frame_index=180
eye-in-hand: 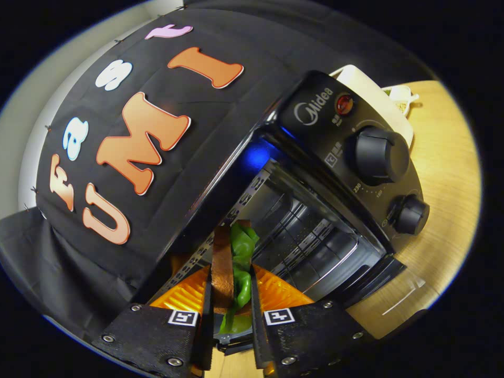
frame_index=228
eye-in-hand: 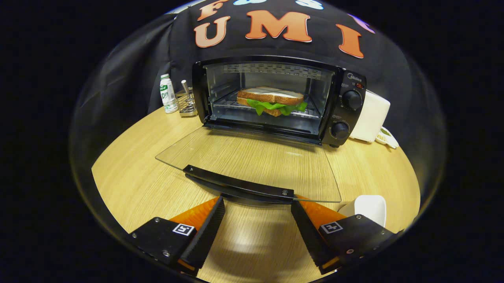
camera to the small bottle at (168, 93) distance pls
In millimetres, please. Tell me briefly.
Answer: Looks like 344mm.
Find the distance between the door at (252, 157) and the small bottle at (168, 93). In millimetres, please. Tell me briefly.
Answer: That's roughly 406mm.
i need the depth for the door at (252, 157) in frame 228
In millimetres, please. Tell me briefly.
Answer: It's about 229mm away.
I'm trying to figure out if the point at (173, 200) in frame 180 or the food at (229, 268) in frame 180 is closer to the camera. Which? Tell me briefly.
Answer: That's the food at (229, 268) in frame 180.
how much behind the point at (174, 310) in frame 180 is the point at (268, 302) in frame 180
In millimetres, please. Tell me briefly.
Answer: About 22mm further away.
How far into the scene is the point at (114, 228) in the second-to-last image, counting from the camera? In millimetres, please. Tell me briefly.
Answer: It's 531mm away.
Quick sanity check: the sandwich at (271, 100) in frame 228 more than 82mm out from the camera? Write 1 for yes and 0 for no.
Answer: 1
